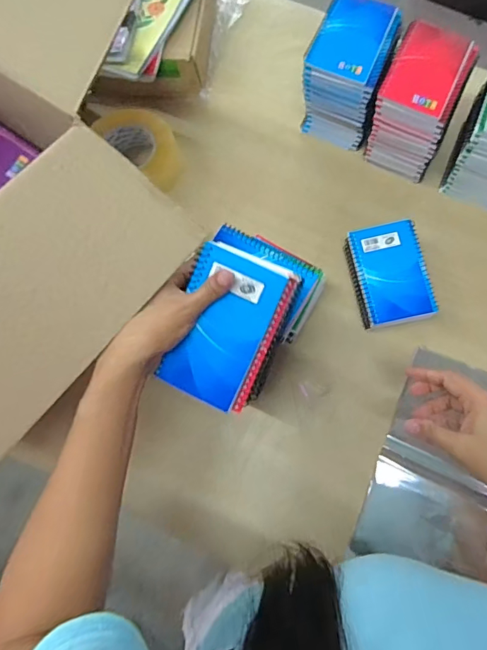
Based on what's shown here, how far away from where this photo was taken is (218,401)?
1.366 ft

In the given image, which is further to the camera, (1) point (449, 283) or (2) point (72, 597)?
(1) point (449, 283)

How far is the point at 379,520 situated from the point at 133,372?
36.7 cm

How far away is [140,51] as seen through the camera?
66.7 cm

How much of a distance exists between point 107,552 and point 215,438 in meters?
0.227

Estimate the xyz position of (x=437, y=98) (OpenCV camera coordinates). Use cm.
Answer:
(24.2, -28.4, 49.8)

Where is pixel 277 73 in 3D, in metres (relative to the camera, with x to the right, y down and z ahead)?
(0.062, -0.443, 0.744)

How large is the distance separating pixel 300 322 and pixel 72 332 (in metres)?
0.248

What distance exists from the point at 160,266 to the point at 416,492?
1.352 ft

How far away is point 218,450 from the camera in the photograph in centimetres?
60.5

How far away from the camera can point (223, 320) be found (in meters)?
0.412

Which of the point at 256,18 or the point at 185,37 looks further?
the point at 256,18

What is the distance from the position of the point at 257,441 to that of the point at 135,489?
0.150m

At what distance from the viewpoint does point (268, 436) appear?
61.0 centimetres

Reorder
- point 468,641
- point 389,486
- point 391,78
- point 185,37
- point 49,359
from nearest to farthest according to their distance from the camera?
1. point 468,641
2. point 49,359
3. point 391,78
4. point 389,486
5. point 185,37

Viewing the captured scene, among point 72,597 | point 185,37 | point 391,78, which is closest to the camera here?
point 72,597

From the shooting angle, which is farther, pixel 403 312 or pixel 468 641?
pixel 403 312

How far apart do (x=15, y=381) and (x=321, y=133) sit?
0.535m

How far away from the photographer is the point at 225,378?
414 millimetres

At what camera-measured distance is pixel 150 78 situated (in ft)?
2.211

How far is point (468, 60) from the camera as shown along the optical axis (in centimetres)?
50.2

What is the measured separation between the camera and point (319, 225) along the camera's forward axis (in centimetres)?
65.7

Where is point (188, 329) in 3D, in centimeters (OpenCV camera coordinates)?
(-4.3, 0.1, 40.8)
